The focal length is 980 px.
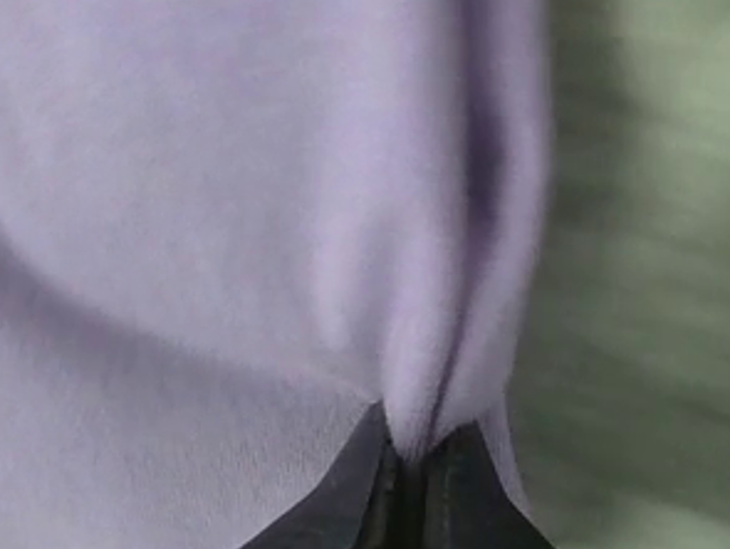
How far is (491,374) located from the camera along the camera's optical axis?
0.136 metres

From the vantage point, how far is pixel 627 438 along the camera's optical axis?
5.67 inches

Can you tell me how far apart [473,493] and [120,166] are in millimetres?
82

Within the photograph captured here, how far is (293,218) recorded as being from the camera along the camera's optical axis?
0.474 feet

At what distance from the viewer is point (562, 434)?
0.149 metres

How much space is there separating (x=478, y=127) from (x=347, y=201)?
0.072ft

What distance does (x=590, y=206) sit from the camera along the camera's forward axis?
13.0 centimetres

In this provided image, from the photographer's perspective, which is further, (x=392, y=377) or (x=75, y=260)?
(x=75, y=260)

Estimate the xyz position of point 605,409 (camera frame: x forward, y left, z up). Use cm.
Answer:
(14.3, -3.6, -2.0)

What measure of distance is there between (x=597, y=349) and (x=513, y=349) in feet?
0.042

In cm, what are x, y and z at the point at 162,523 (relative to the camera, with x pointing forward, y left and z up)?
(17.5, 3.6, -4.4)

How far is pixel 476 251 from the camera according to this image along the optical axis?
0.131 m

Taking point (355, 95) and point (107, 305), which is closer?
point (355, 95)

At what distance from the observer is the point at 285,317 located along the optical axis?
151 millimetres

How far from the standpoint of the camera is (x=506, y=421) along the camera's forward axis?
0.148 metres

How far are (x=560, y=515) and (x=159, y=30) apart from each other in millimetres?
97

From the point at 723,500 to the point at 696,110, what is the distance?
0.199ft

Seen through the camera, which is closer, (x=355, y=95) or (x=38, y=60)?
(x=355, y=95)

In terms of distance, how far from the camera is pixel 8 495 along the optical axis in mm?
189

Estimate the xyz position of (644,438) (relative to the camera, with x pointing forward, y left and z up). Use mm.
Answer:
(143, -42, -25)

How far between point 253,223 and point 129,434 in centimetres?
4.9
